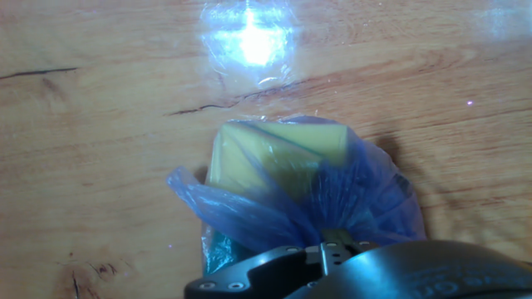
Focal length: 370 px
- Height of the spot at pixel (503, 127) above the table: 0.0 cm
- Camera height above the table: 41.7 cm
